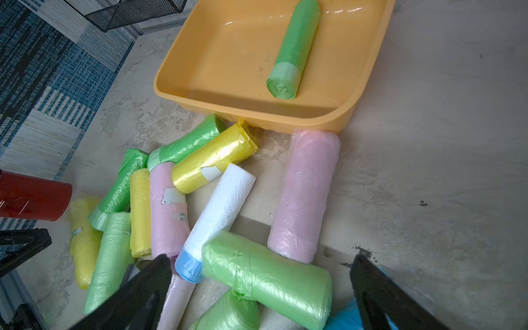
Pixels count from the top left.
1. A vertical partition drawn in the image halfway between the yellow roll at <233, 146> and the pink roll at <314, 149> splits the picture in two. Which part holds the pink roll at <314, 149>: right or left?
A: left
B: right
B
2. If this photo were flipped top-to-bottom, would the pink roll at <314, 149> be to the right or left of the yellow roll at <233, 146>?
A: left
B: right
B
